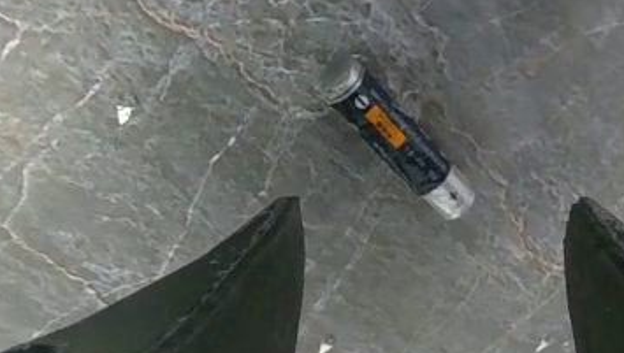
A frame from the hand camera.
measured depth of the spot at (36, 36) - 0.138 meters
the spot at (612, 181) distance from the spot at (521, 30) - 0.047 meters
nearer to lens (the spot at (586, 244) / the spot at (612, 181)) - the spot at (586, 244)
